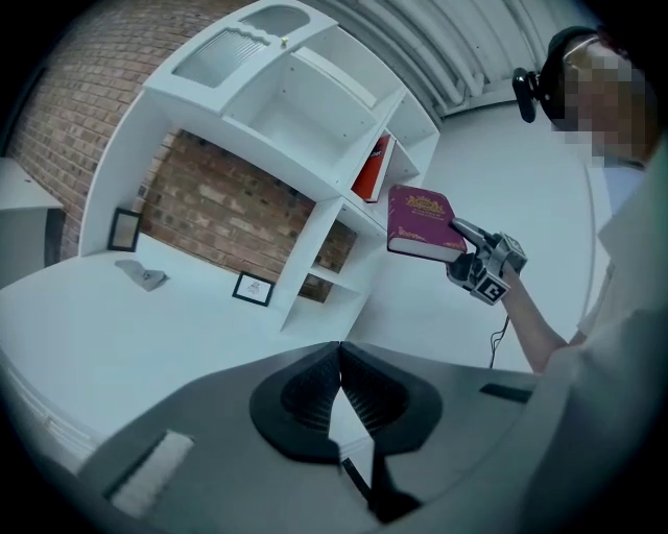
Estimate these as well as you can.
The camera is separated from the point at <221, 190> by 53.4 cm.
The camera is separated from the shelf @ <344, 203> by 47.9 cm.
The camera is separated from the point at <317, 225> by 53.5 cm.
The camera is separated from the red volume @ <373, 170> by 47.7 cm.
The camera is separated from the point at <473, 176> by 71.3 cm.
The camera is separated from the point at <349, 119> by 48.1 cm.
